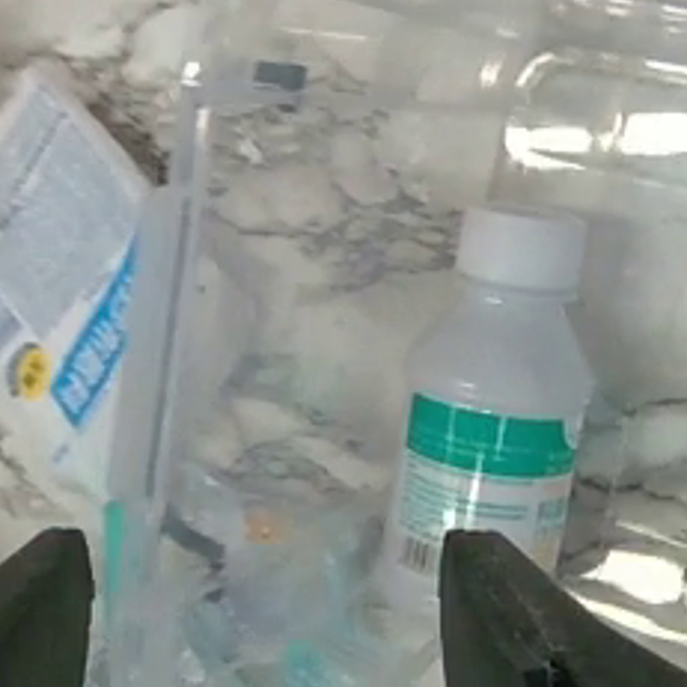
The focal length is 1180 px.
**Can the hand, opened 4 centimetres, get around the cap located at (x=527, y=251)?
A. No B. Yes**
B

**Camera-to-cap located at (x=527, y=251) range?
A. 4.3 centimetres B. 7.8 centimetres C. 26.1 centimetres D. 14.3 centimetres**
C

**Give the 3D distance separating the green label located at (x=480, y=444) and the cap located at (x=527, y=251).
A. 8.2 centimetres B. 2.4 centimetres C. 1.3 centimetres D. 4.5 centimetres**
D

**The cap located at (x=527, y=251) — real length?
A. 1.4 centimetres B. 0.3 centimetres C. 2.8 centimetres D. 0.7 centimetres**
C

